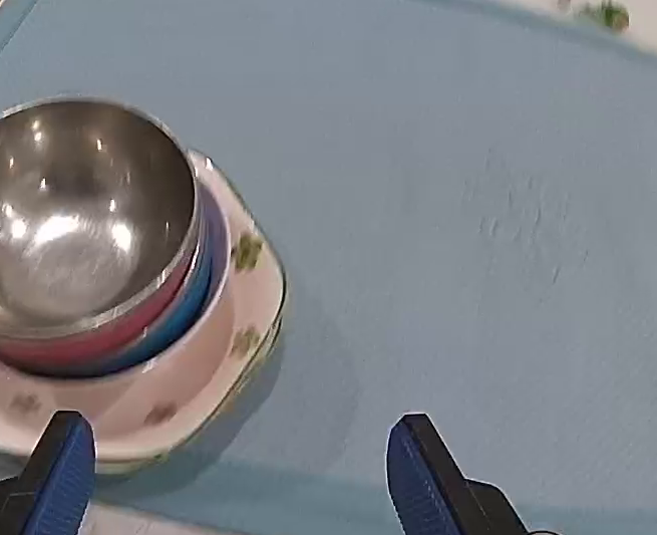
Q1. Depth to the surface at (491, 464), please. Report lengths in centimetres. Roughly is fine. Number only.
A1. 32

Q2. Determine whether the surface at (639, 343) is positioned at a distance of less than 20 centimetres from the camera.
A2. No.

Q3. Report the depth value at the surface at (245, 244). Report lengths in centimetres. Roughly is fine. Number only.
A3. 32

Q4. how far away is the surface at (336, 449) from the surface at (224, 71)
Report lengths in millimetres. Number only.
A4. 289

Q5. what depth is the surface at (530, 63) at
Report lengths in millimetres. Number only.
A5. 510

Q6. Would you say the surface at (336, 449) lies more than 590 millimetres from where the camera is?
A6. No.

